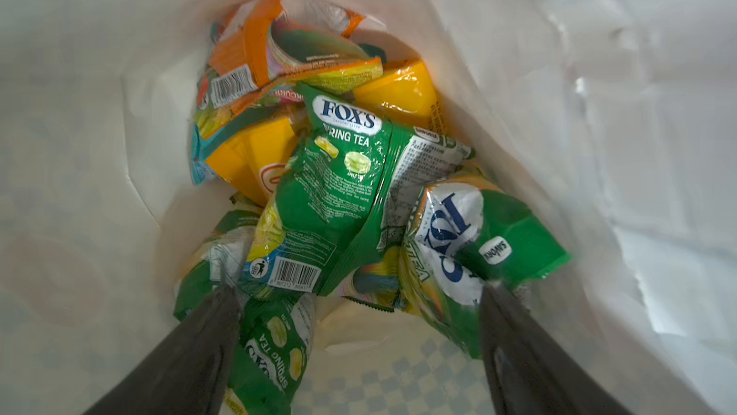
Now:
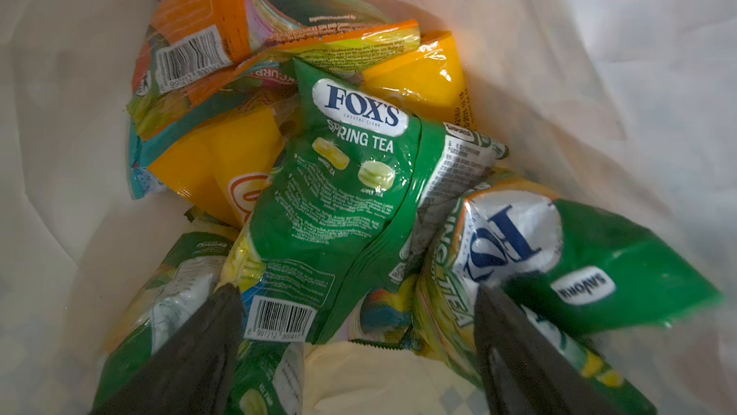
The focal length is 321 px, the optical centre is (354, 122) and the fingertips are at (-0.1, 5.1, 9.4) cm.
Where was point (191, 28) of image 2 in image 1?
[232, 65]
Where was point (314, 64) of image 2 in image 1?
[315, 86]
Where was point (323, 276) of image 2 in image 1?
[327, 242]
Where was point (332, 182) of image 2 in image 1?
[330, 167]
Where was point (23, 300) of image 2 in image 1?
[129, 243]
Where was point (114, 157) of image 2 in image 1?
[181, 153]
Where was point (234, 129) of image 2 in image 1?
[262, 132]
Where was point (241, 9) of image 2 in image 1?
[263, 53]
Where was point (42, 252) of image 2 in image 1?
[139, 215]
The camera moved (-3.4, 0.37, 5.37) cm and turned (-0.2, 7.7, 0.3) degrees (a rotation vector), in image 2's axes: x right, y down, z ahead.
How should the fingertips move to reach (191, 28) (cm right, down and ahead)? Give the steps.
Match in image 1: (232, 65)
Lens distortion: small
With the camera's turn undone = (232, 65) rotated by (0.2, -7.7, -0.3) degrees = (179, 61)
Parallax in y = 61 − 28 = 33 px
Pixels from centre = 61 − 122 = -61 px
Depth = (focal length × move down − pixels from centre × move ahead) ÷ parallax = (321 × 0.37 − (-61) × 5.37) ÷ 33 = (118.77 − (-327.57)) ÷ 33 = 446.34 ÷ 33 = 13.5 cm
Right of the camera ≈ -6.9 cm
Down from the camera ≈ -3.7 cm
From the fingertips = (right, down, depth) − fingertips = (-6.9, -3.7, 13.5) − (-0.1, 5.1, 9.4) = (-6.8, -8.8, 4.1) cm
Between the fingers? no
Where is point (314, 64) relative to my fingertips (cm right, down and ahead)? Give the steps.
Match in image 1: (315, 86)
Lens distortion: small
With the camera's turn undone = (315, 86) rotated by (0.2, -7.7, -0.3) degrees = (270, 84)
Parallax in x = 270 − 314 = -44 px
Pixels from centre = 270 − 354 = -84 px
Depth = (focal length × move right − pixels from centre × move ahead) ÷ parallax = (321 × (-3.4) − (-84) × 5.37) ÷ (-44) = (-1091.4 − (-451.08)) ÷ (-44) = -640.32 ÷ (-44) = 14.6 cm
Right of the camera ≈ -1.8 cm
Down from the camera ≈ -2.4 cm
From the fingertips = (right, down, depth) − fingertips = (-1.8, -2.4, 14.6) − (-0.1, 5.1, 9.4) = (-1.7, -7.5, 5.2) cm
Between the fingers? no
